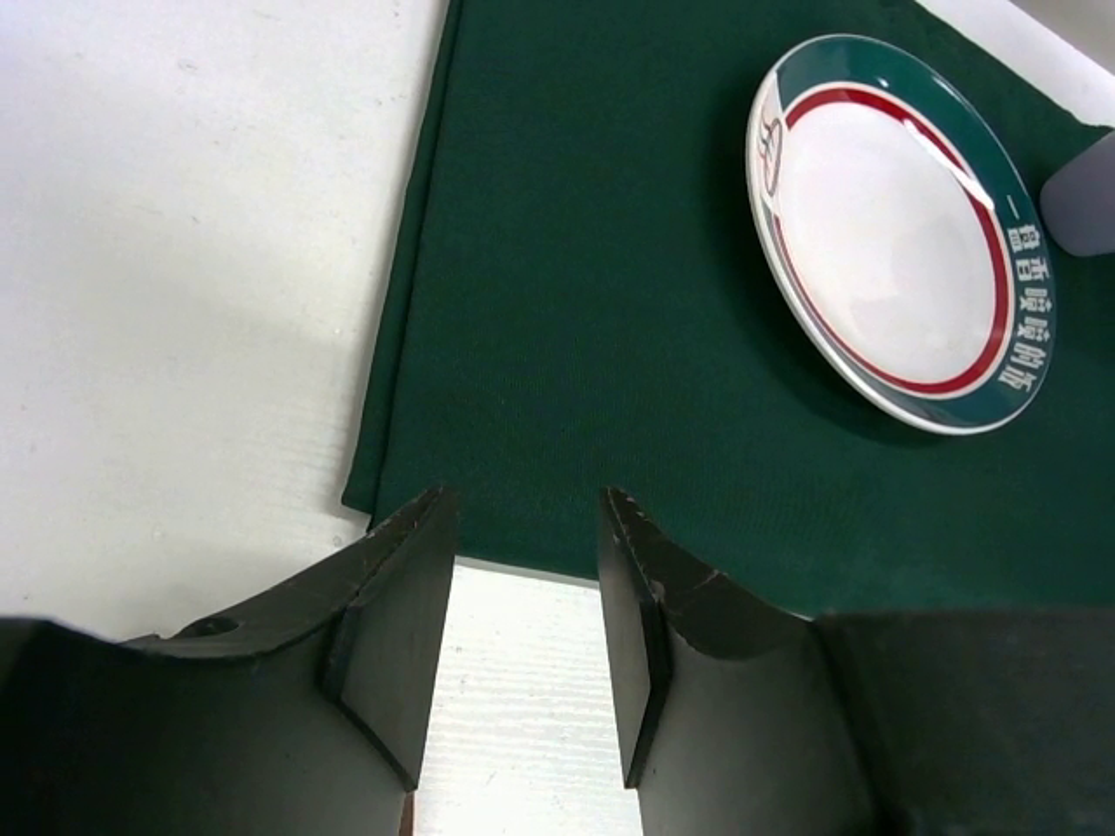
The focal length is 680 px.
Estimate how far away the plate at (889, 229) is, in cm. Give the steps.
Actual size ≈ 19.9 cm
Edge pixels: (794, 47), (1008, 422)
Size in the image = √((1008 − 794)² + (422 − 47)²) = 432 px
Depth = focal length × actual size / size in the image = 680 × 19.9 / 432 = 31.3 cm
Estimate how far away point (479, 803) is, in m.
0.21
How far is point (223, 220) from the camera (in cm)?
21.6
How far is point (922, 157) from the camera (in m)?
0.35
